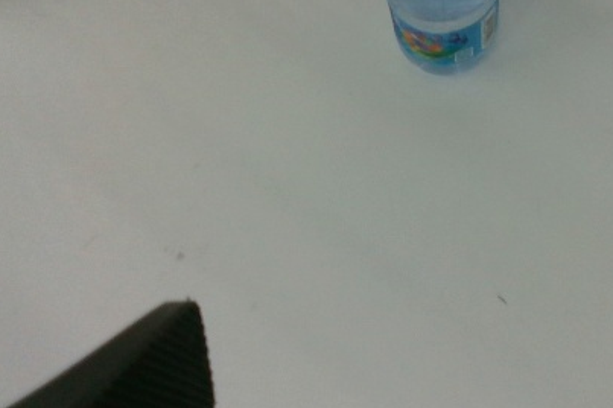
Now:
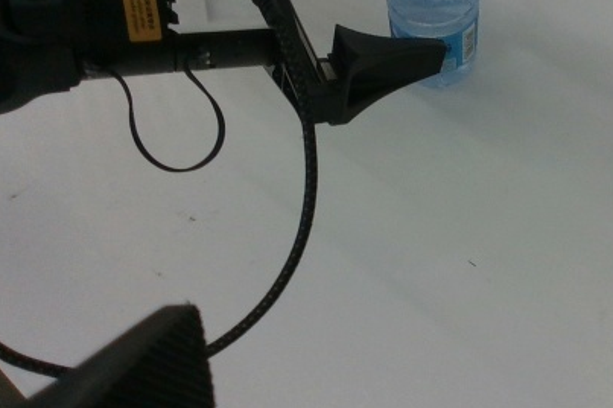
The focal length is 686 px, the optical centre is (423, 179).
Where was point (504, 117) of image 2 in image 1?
[532, 110]
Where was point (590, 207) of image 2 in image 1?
out of view
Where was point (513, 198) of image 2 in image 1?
[546, 215]
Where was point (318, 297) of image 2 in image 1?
[329, 348]
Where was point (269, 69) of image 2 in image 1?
moved
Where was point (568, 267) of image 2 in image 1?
[611, 300]
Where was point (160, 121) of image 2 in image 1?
[132, 131]
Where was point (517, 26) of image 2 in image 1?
out of view
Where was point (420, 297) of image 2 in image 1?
[444, 344]
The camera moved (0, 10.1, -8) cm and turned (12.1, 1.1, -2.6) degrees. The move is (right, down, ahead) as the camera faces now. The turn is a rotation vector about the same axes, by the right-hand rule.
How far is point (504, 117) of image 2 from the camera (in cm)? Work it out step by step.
Same point in image 1: (532, 110)
Lens distortion: small
Without the rotation = (532, 110) rotated by (-12.1, -1.1, 2.6) degrees = (518, 260)
Disparity in y = 260 - 117 = 143 px
Pixels from centre = 260 - 179 = 81 px
Depth = (focal length * move down - pixels from centre * move ahead) / disparity = (686 * 10.1 - 81 * (-8)) / 143 = (6928.6 - (-648)) / 143 = 7576.6 / 143 = 53.0 cm
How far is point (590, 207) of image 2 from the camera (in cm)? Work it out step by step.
Same point in image 1: out of view, so can't triangulate
Depth by eye: about 48.6 cm
